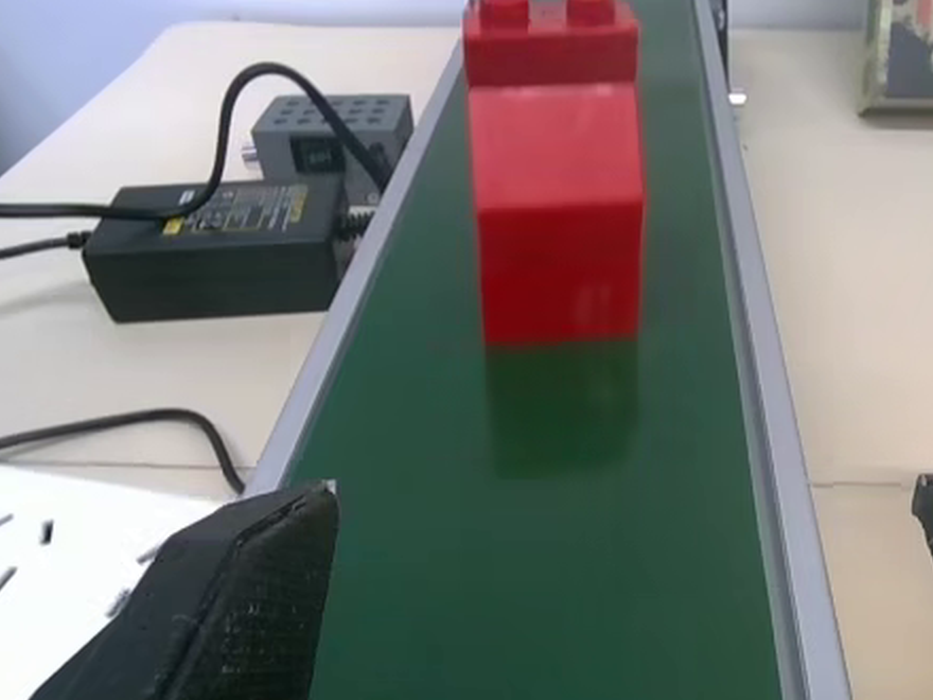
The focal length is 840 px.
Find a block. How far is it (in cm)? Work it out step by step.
Pixel: (552, 172)
Edge pixels: (472, 168), (641, 160)
Span in the image = sqrt((641 - 472)^2 + (168 - 160)^2) = 169 px
Real span ≈ 3.2 cm
Distance = focal length * real span / span in the image = 840 * 3.2 / 169 = 15.9 cm
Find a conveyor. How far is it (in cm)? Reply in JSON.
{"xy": [562, 618], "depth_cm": 12.0}
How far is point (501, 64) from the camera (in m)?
0.160
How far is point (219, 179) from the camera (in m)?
0.306
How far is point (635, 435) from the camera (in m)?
0.150
